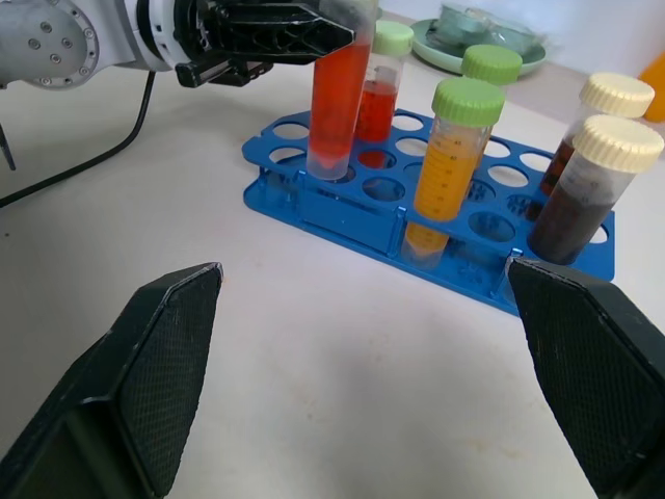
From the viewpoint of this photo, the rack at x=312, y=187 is 0.266 m away.
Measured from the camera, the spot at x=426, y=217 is 0.241 m away.
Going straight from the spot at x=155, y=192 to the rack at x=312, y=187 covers 0.128 m.
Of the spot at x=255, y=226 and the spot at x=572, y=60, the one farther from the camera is the spot at x=572, y=60.
